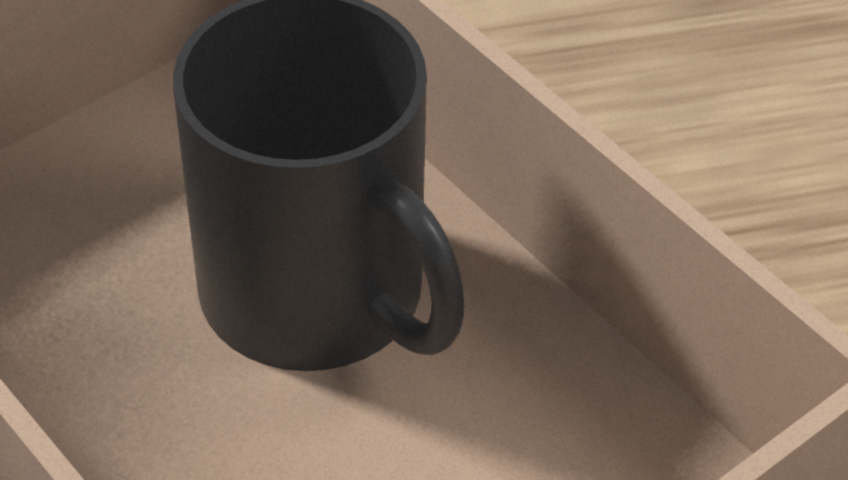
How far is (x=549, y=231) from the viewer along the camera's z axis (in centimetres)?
62.2

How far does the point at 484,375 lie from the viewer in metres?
0.606

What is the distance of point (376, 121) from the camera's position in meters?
0.610

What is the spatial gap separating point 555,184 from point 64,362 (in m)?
0.169

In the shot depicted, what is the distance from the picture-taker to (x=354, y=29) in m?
0.585

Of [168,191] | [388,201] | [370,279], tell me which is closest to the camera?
[388,201]

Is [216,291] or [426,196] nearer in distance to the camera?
[216,291]

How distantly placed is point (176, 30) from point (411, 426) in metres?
0.189

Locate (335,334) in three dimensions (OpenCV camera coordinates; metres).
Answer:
(-0.028, 0.030, 0.593)

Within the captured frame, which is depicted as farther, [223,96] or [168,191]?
[168,191]

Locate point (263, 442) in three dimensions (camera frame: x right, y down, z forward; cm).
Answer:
(-5.0, 6.4, 58.7)

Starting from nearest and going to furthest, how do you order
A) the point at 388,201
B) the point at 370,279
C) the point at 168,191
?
the point at 388,201
the point at 370,279
the point at 168,191

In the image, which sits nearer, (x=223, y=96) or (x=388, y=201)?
(x=388, y=201)

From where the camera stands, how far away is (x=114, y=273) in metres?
0.631

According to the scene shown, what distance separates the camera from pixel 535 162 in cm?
60.7

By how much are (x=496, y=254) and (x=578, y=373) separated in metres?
0.056

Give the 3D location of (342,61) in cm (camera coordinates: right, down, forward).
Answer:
(-2.6, -5.7, 59.8)

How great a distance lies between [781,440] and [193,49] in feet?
0.687

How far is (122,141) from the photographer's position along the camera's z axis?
2.202 ft

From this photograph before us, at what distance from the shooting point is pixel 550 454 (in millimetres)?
586

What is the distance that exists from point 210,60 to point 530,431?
154mm

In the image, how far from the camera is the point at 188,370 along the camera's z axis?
0.605m

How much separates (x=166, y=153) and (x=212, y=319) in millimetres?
83
